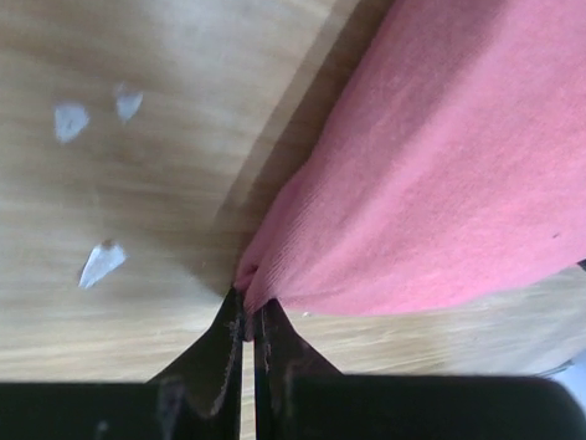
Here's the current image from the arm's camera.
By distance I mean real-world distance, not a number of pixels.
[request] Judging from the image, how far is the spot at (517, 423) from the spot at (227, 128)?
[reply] 7.8 centimeters
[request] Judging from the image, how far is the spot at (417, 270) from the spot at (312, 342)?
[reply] 6.8 centimeters
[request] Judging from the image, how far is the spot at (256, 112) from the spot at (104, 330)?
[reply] 7.6 centimeters
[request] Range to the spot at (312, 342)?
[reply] 20.8 centimeters
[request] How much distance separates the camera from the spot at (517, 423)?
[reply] 3.3 centimeters
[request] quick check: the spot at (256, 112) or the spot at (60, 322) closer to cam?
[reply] the spot at (256, 112)
